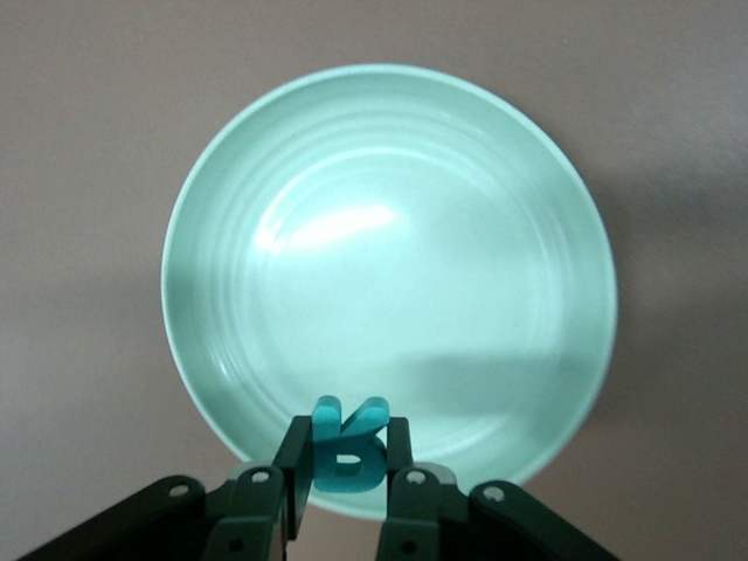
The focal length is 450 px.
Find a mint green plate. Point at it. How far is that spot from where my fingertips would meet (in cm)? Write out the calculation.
Where the fingertips would meet: pixel (349, 456), depth ~ 16.4 cm
Mint green plate: pixel (382, 234), depth ~ 21.1 cm
Forward = object depth - fingertip depth = 21.1 - 16.4 = 4.7 cm
Right of the fingertips ~ 1.3 cm
Down from the fingertips ~ -8.6 cm
Total distance = sqrt(forward**2 + right**2 + down**2) = sqrt(4.7**2 + 1.3**2 + (-8.6)**2) = 9.9 cm
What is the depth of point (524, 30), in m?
0.190
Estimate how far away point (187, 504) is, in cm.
10.8
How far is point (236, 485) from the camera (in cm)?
11.7
